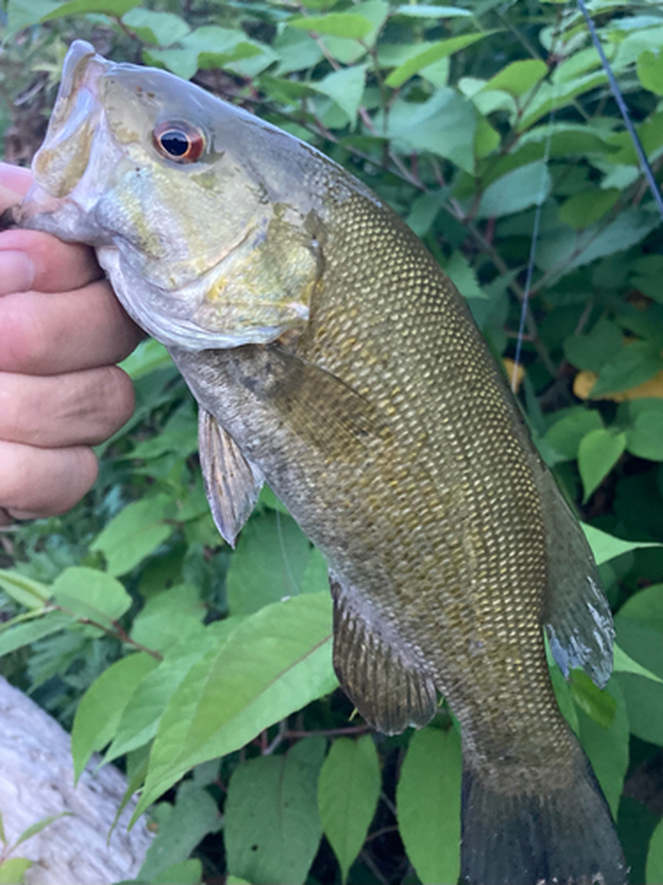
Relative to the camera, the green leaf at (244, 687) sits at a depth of 22.6 cm.
